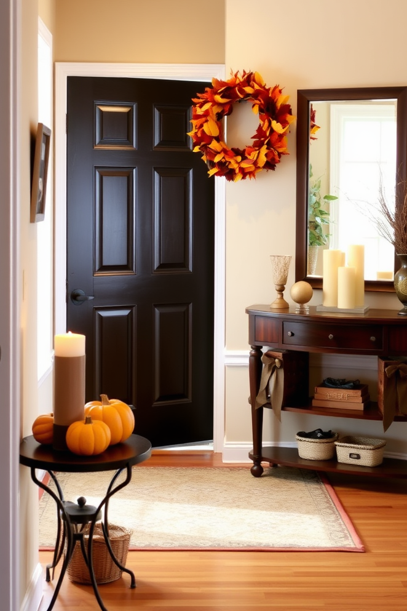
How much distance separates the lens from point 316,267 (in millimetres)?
4623

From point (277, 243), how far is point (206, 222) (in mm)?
713

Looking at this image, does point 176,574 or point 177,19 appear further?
point 177,19

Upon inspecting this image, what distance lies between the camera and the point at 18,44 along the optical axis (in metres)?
2.50

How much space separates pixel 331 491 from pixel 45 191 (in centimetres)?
219

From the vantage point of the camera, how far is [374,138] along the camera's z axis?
445 centimetres

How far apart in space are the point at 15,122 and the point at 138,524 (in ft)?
6.69

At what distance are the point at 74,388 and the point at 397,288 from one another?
211cm

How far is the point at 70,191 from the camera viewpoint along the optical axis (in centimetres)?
506

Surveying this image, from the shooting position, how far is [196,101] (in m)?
4.57

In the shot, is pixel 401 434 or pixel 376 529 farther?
pixel 401 434

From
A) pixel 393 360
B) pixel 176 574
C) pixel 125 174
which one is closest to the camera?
pixel 176 574

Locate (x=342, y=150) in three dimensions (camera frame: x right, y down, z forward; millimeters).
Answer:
(731, -812, 4503)

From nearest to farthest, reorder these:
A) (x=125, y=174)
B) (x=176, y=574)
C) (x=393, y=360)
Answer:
1. (x=176, y=574)
2. (x=393, y=360)
3. (x=125, y=174)

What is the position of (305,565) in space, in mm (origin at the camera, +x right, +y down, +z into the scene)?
(393, 995, 3400)

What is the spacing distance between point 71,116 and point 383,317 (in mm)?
2157

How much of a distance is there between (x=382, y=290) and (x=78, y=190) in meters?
1.84

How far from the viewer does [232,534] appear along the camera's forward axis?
3715 millimetres

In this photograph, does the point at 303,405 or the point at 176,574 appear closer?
the point at 176,574

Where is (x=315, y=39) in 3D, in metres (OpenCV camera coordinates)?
(0.59, -1.40, 4.49)

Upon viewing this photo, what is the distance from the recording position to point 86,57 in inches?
201

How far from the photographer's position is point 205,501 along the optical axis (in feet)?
13.6

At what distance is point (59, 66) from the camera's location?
199 inches
